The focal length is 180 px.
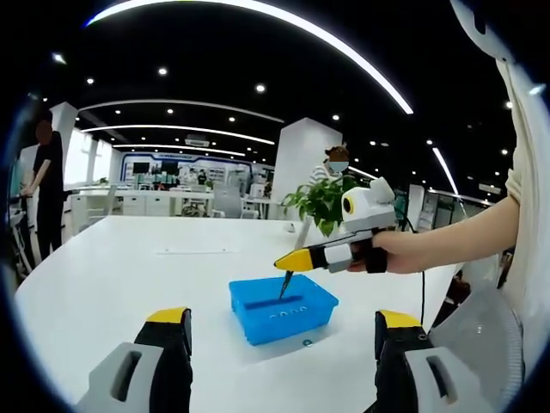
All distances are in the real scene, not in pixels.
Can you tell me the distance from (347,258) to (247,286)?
0.644 ft

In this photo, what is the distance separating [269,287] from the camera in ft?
1.12

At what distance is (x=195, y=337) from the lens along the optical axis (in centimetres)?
21.1

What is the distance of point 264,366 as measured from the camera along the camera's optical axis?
0.622ft

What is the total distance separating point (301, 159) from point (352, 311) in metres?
3.06

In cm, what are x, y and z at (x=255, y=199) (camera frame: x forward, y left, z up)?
(314.6, 53.3, 43.9)

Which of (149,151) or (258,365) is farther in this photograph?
(149,151)

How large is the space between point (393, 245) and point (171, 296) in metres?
0.40

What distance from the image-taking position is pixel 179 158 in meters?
4.32

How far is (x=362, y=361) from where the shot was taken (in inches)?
7.92

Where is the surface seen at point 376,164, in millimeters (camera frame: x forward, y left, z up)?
(4472, -2562, 1674)

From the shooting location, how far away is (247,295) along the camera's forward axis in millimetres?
321

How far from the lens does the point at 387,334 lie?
71mm

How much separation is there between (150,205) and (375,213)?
106.37 inches

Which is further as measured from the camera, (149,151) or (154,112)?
(149,151)

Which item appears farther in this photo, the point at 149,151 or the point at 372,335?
the point at 149,151

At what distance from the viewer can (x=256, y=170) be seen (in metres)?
4.97

